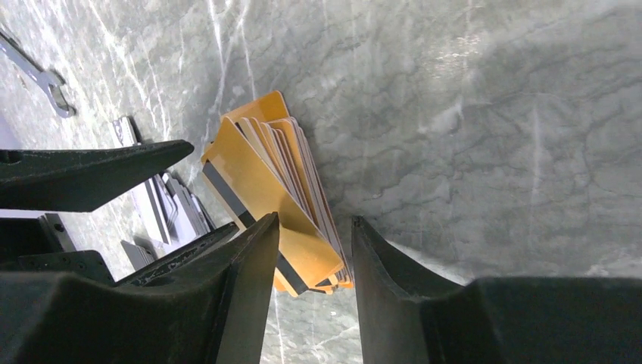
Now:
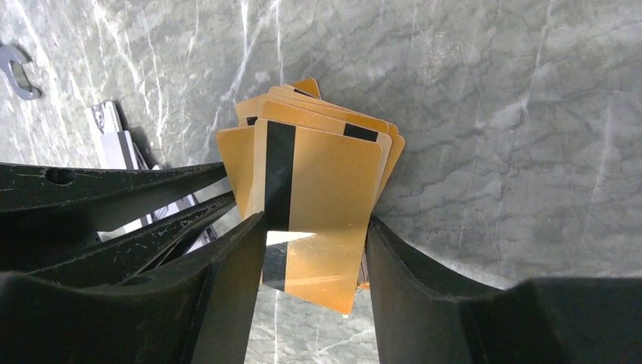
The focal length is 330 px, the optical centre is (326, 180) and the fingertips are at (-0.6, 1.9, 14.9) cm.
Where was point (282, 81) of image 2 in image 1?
[254, 94]
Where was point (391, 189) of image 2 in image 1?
[355, 192]
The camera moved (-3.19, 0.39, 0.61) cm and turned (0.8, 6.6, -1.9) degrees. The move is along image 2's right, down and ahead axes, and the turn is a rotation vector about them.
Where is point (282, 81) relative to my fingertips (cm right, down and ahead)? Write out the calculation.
Same point in image 1: (254, 94)
Lens distortion: small
With the camera's turn undone = (254, 94) rotated by (-0.8, -6.6, 1.9) degrees = (216, 93)
Parallax in x = 216 − 282 = -66 px
Pixels from centre = 216 − 326 = -110 px
Depth = (focal length × move right − pixels from centre × move ahead) / parallax = (330 × (-3.19) − (-110) × 0.61) / (-66) = (-1052.7 − (-67.1)) / (-66) = -985.6 / (-66) = 14.9 cm
Right of the camera = (x − centre x) × depth / focal length = (282 − 326) × 14.9 / 330 = -2.0 cm
Down from the camera = (y − centre y) × depth / focal length = (81 − 180) × 14.9 / 330 = -4.5 cm
From the fingertips = (right, down, depth) − fingertips = (-2.0, -4.5, 14.9) − (-0.6, 1.9, 14.9) = (-1.4, -6.4, 0.0) cm
Is that point where the fingertips would close? no
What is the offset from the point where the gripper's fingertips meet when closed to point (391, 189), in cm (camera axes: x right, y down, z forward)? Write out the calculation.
Same point in image 1: (355, 192)
Lens distortion: small
With the camera's turn undone = (355, 192) rotated by (-0.8, -6.6, 1.9) degrees = (316, 197)
Parallax in x = 316 − 391 = -75 px
Pixels from centre = 316 − 326 = -10 px
Depth = (focal length × move right − pixels from centre × move ahead) / parallax = (330 × (-3.19) − (-10) × 0.61) / (-75) = (-1052.7 − (-6.1)) / (-75) = -1046.6 / (-75) = 14.0 cm
Right of the camera = (x − centre x) × depth / focal length = (391 − 326) × 14.0 / 330 = 2.8 cm
Down from the camera = (y − centre y) × depth / focal length = (189 − 180) × 14.0 / 330 = 0.4 cm
From the fingertips = (right, down, depth) − fingertips = (2.8, 0.4, 14.0) − (-0.6, 1.9, 14.9) = (3.4, -1.5, -0.9) cm
Is that point where the fingertips would close? maybe
